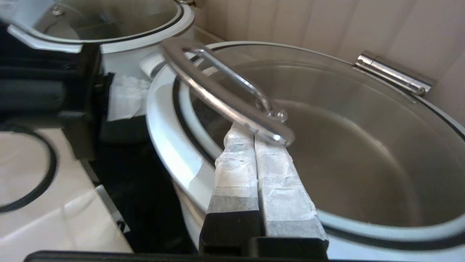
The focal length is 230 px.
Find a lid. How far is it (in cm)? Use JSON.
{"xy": [89, 20], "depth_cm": 53.9}
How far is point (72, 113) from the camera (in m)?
0.158
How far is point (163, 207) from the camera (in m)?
0.298
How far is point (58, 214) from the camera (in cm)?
28.7
